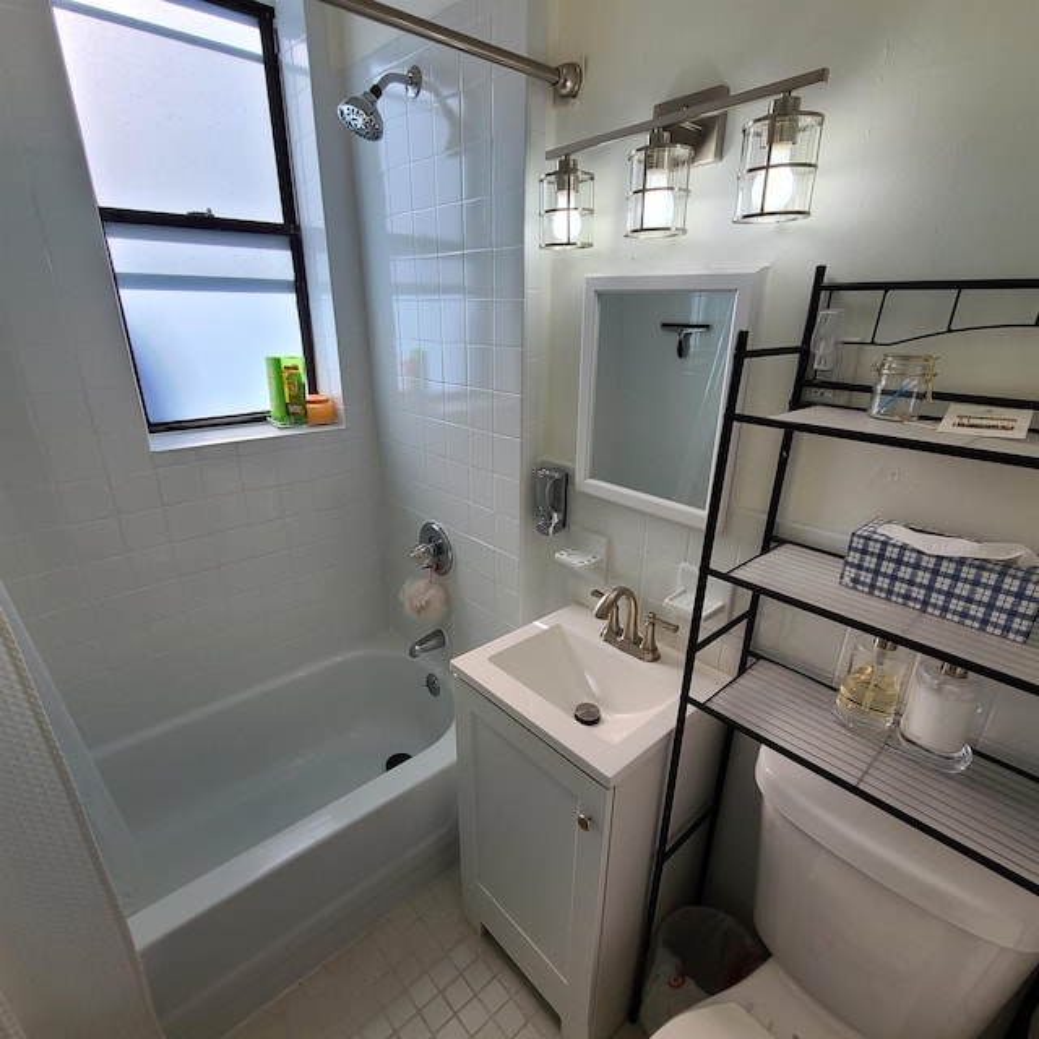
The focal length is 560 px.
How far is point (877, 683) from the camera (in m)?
0.930
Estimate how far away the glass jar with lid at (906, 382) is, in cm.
82.8
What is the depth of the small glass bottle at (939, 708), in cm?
83.5
